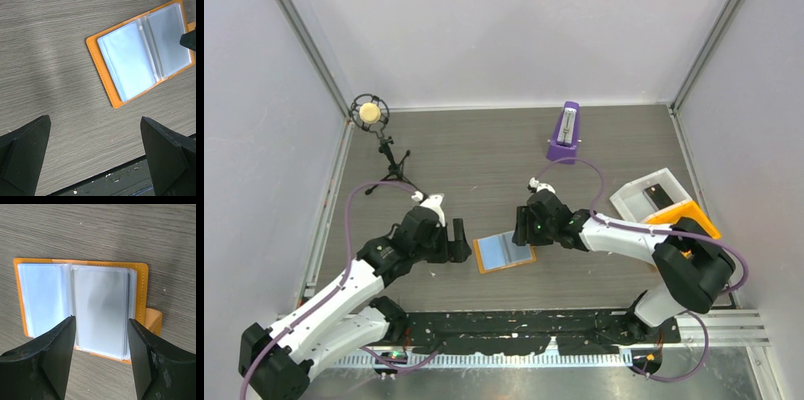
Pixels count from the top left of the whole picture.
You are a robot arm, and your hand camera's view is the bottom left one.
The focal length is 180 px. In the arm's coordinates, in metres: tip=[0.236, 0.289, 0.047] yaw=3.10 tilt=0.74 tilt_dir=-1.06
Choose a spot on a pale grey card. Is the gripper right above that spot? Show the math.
Pale grey card: pixel (101, 302)
Spot straight below the gripper: (112, 313)
Gap right in the image ≈ -0.012 m
Gap up in the image ≈ 0.009 m
Image right, in the arm's axes = (cos(yaw), sin(yaw)) = (cos(3.10), sin(3.10)) = (-0.999, 0.042)
Image up, in the arm's axes = (-sin(yaw), cos(yaw)) = (-0.042, -0.999)
Move = gap right * image right + gap up * image up = -0.012 * (-0.999, 0.042) + 0.009 * (-0.042, -0.999) = (0.012, -0.009) m
Target = tip + move = (0.236, 0.289) + (0.012, -0.009) = (0.248, 0.280) m
Distance to move = sqrt(0.012^2 + (-0.009)^2) = 0.015 m
Lined up (within 0.02 m)? 0.015 < 0.02, so yes
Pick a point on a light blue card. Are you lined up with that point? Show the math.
Light blue card: pixel (41, 298)
Spot straight below the gripper: (112, 313)
Gap right in the image ≈ -0.087 m
Gap up in the image ≈ 0.006 m
Image right, in the arm's axes = (cos(yaw), sin(yaw)) = (cos(3.10), sin(3.10)) = (-0.999, 0.042)
Image up, in the arm's axes = (-sin(yaw), cos(yaw)) = (-0.042, -0.999)
Move = gap right * image right + gap up * image up = -0.087 * (-0.999, 0.042) + 0.006 * (-0.042, -0.999) = (0.087, -0.010) m
Target = tip + move = (0.236, 0.289) + (0.087, -0.010) = (0.323, 0.279) m
Distance to move = sqrt(0.087^2 + (-0.010)^2) = 0.088 m
Lined up (within 0.02 m)? 0.088 >= 0.02, so no
